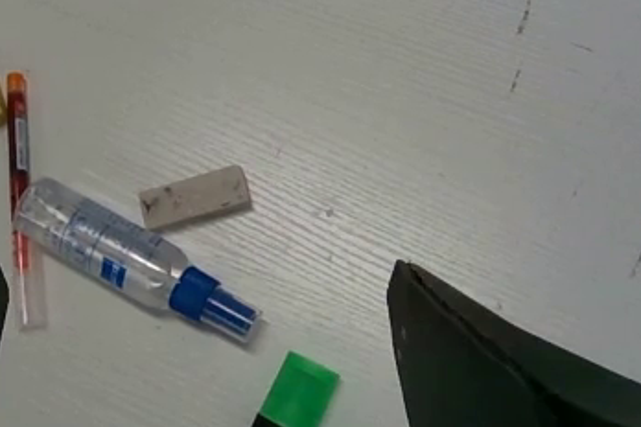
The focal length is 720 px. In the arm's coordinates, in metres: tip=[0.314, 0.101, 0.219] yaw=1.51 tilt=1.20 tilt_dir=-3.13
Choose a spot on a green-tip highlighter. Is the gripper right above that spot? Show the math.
Green-tip highlighter: at (290, 418)
Where the gripper would land: (282, 362)
Error right in the image ≈ 0.003 m
Error up in the image ≈ -0.024 m
Image right, in the arm's axes = (cos(yaw), sin(yaw)) = (cos(1.51), sin(1.51)) = (0.061, 0.998)
Image up, in the arm's axes = (-sin(yaw), cos(yaw)) = (-0.998, 0.061)
Move = error right · image right + error up · image up = 0.003 · (0.061, 0.998) + (-0.024) · (-0.998, 0.061) = (0.024, 0.002) m
Target = tip + move = (0.314, 0.101) + (0.024, 0.002) = (0.338, 0.103) m
Length of the move = √(0.024² + 0.002²) = 0.024 m
Lined up (within 0.02 m)? 0.024 ≥ 0.02, so no
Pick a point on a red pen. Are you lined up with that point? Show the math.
Red pen: at (28, 269)
Where the gripper would land: (282, 362)
Error right in the image ≈ -0.131 m
Error up in the image ≈ 0.048 m
Image right, in the arm's axes = (cos(yaw), sin(yaw)) = (cos(1.51), sin(1.51)) = (0.061, 0.998)
Image up, in the arm's axes = (-sin(yaw), cos(yaw)) = (-0.998, 0.061)
Move = error right · image right + error up · image up = -0.131 · (0.061, 0.998) + 0.048 · (-0.998, 0.061) = (-0.056, -0.128) m
Target = tip + move = (0.314, 0.101) + (-0.056, -0.128) = (0.258, -0.027) m
Length of the move = √((-0.056)² + (-0.128)²) = 0.140 m
Lined up (within 0.02 m)? 0.140 ≥ 0.02, so no
